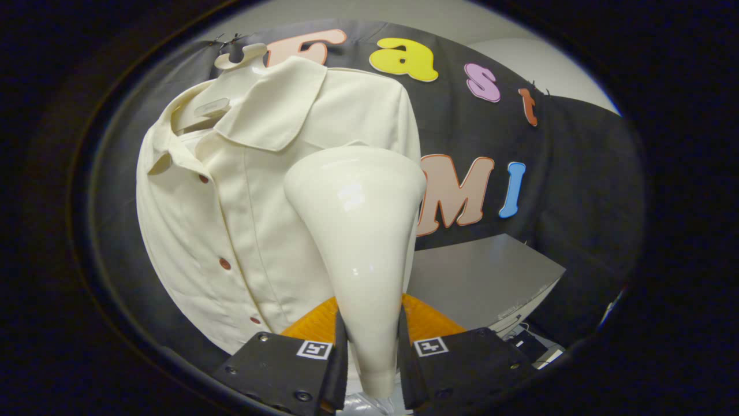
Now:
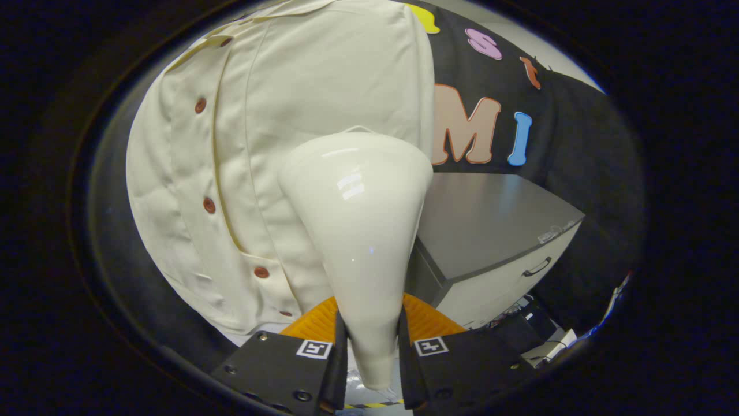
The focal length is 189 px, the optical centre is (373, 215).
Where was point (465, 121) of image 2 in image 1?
[457, 189]
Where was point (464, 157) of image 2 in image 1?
[455, 222]
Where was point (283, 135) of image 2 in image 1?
[302, 298]
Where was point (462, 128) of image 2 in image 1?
[453, 197]
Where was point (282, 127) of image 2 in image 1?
[300, 294]
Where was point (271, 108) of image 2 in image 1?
[289, 282]
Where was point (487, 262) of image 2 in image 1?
hidden
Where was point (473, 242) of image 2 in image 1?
hidden
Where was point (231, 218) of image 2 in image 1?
[273, 329]
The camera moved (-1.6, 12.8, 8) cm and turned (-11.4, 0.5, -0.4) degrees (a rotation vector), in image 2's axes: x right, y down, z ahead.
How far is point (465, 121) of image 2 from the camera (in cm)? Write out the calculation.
Same point in image 1: (457, 189)
Lens distortion: too large to triangulate
Depth ~ 48.4 cm
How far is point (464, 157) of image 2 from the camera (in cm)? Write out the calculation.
Same point in image 1: (455, 222)
Lens distortion: too large to triangulate
Depth ~ 57.2 cm
